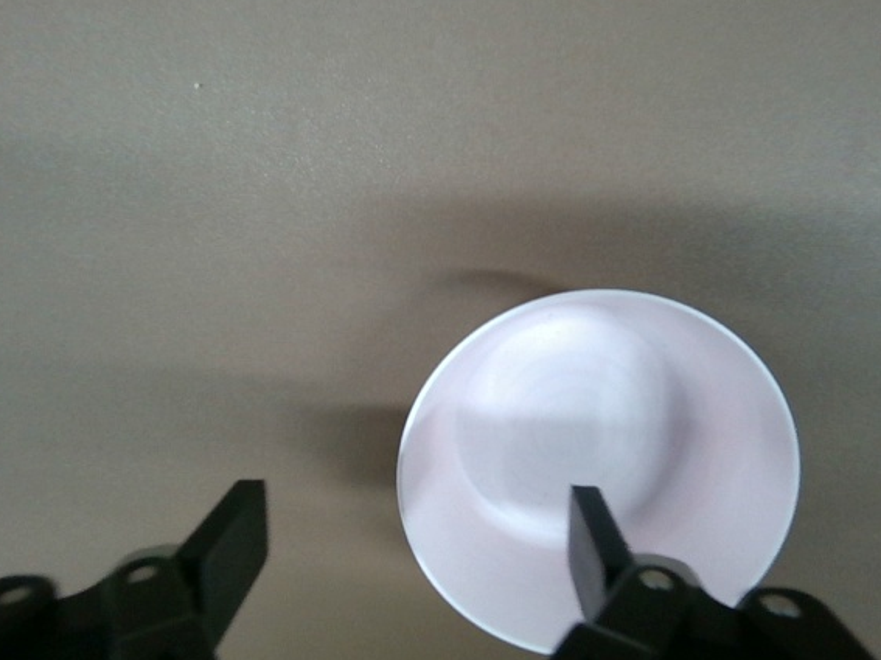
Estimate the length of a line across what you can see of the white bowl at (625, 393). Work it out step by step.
Actual size ≈ 12.0 cm
Edges: (401, 512), (788, 411)
Apparent size = √((788 − 401)² + (512 − 411)²) = 400 px
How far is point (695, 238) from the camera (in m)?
0.208
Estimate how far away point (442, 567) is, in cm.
19.4
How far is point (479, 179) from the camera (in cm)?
20.6
